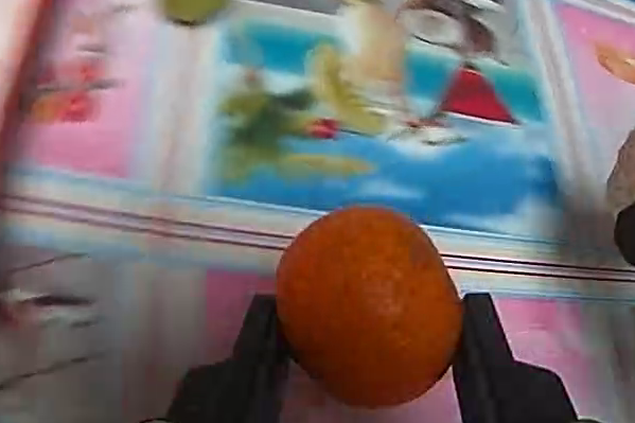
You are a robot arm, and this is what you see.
Question: I'm curious how wide the orange seen at 367,302 is.
Answer: 3.0 centimetres

Question: Tell me how far into the scene the orange seen at 367,302 sits, measured from the camera.
Answer: 10.2 centimetres

